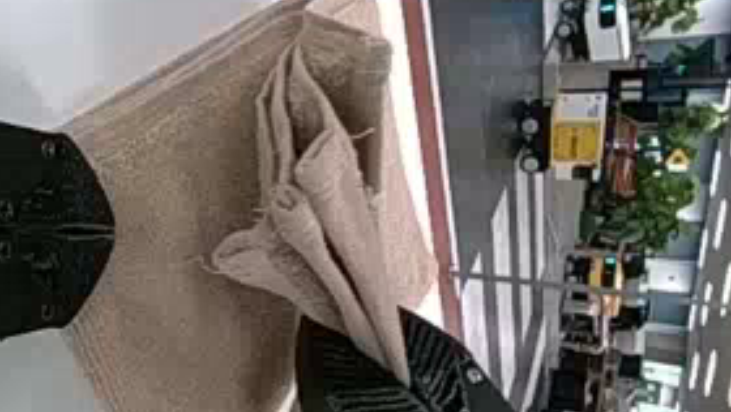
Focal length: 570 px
Q1. What's the front-to-back distance from the spot at (439,152) to the spot at (502,121), relative to the camera (m)?
A1. 1.14

Q2. what's the gap in depth from the spot at (426,100) to the spot at (536,108)
I need it in m.
A2. 2.32

Q3. Is the spot at (481,113) nearer to the point the photo was taken from than the spot at (518,84)?
A3. Yes

Q4. Camera distance of the spot at (531,131) (m)?
A4. 5.24

Q5. How much is the distance from the spot at (426,100) to the spot at (502,121) (m)?
A5. 1.51

